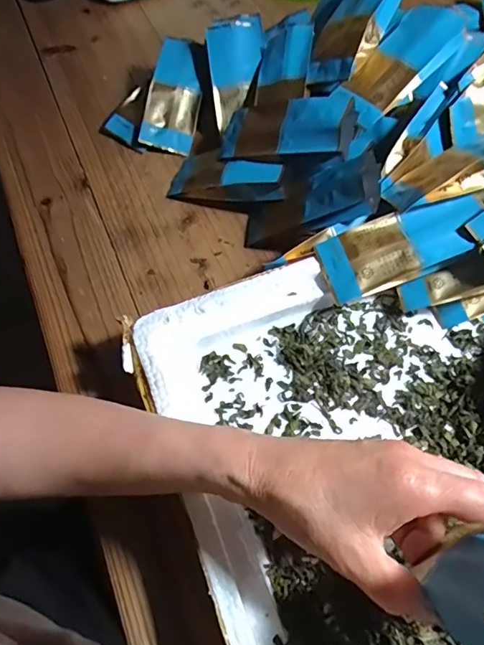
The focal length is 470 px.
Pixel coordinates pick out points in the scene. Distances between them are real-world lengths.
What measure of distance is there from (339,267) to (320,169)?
0.337 feet

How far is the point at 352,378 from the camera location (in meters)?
0.36

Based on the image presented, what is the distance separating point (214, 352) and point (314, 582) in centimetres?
17.8

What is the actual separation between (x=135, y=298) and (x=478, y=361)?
0.973 ft

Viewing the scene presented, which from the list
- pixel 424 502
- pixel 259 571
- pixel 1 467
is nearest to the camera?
pixel 424 502

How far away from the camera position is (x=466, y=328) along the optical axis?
382 mm

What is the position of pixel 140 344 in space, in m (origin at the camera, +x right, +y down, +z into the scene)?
(-0.075, 0.017, 0.350)

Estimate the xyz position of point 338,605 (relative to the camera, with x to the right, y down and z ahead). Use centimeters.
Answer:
(6.1, 18.0, 29.0)

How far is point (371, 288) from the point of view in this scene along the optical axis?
0.36m

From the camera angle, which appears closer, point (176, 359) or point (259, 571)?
point (259, 571)

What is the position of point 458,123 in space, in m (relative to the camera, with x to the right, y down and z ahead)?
(0.187, -0.172, 0.406)

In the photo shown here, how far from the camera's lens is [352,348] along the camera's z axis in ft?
1.24

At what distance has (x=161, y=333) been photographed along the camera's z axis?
1.176 ft

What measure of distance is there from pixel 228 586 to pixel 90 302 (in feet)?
0.90

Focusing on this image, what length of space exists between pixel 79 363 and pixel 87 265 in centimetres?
10.1

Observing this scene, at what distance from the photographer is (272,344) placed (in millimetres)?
383

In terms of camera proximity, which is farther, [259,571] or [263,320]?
[263,320]

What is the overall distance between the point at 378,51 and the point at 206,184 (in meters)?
0.20

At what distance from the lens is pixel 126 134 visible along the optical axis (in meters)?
0.54

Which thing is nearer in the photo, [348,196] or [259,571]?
[259,571]

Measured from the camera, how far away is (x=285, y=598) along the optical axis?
29.2 cm

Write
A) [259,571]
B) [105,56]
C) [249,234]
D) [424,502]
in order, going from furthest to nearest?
1. [105,56]
2. [249,234]
3. [259,571]
4. [424,502]

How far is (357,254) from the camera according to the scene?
369 millimetres
